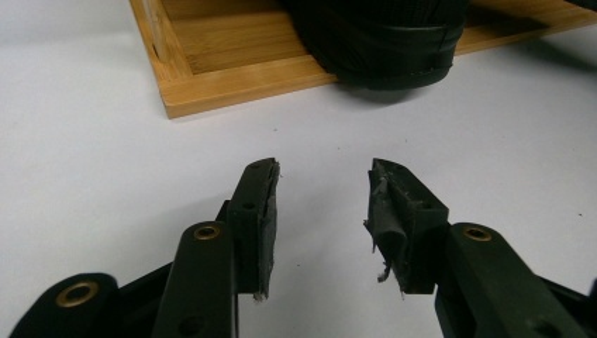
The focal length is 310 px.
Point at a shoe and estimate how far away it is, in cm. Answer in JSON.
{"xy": [380, 42], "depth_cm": 16.4}
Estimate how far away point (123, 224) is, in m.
0.134
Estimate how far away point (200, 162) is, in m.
0.157
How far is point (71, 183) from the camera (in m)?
0.140
